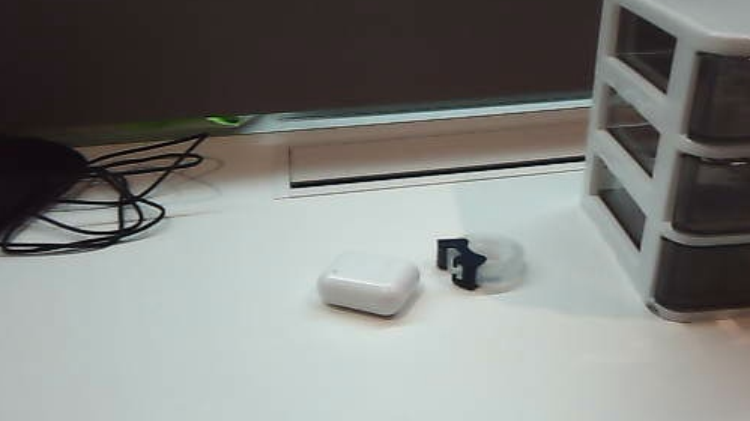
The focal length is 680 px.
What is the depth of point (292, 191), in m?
0.55
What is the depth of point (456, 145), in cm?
63.2
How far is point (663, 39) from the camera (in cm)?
37.9
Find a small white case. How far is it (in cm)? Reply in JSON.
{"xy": [361, 280], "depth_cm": 39.2}
